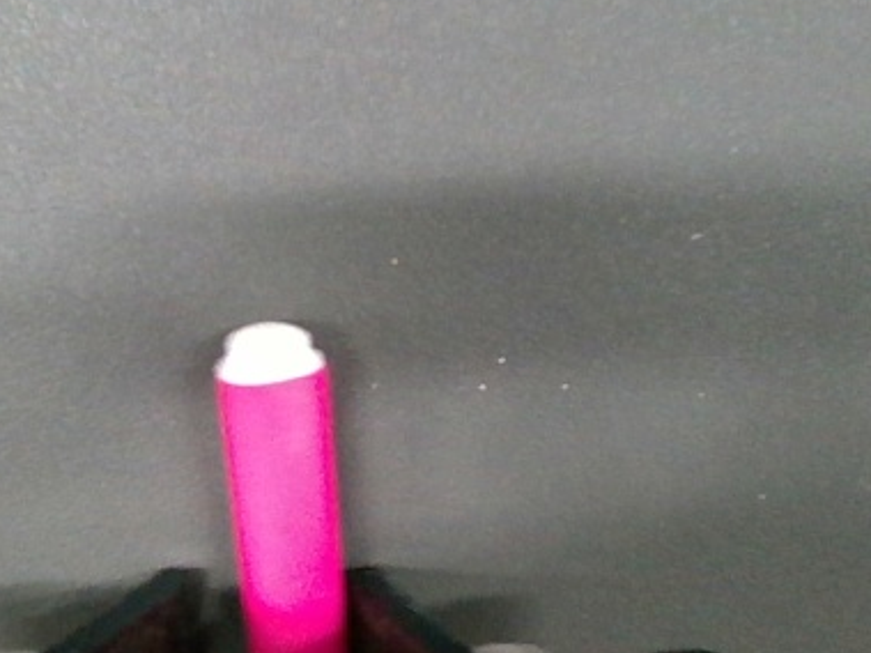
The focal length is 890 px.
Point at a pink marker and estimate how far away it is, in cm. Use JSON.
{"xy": [274, 403], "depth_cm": 12.1}
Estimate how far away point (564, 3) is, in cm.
12.8
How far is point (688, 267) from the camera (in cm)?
13.7
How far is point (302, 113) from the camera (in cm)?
13.0
